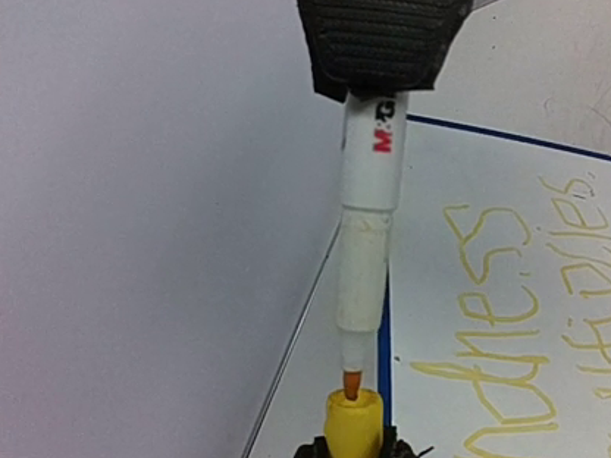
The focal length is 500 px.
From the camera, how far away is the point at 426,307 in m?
0.24

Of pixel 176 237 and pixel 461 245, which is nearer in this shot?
pixel 461 245

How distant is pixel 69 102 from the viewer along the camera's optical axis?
0.56 metres

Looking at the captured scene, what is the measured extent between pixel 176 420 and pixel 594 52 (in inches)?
26.83

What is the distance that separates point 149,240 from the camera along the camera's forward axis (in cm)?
61.5

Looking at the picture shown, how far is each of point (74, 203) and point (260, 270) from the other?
10.47 inches

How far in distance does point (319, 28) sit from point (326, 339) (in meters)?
0.57

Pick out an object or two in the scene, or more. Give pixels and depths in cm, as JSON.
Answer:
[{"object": "yellow marker cap", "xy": [354, 427], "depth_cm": 8.8}]

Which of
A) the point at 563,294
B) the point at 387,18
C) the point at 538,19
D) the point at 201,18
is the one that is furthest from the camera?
the point at 201,18

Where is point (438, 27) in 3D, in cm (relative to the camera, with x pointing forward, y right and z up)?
(6.6, 1.9, 2.9)

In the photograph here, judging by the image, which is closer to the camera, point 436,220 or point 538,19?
point 436,220

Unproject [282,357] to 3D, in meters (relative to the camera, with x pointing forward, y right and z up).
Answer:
(0.700, -0.034, -0.183)

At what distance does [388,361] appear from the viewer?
0.22 metres

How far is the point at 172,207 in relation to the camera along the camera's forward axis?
2.070 ft

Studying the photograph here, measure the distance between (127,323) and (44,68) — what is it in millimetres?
333

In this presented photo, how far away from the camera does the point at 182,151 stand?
638mm

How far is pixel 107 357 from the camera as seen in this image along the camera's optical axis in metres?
0.58

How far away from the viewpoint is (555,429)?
0.20 m
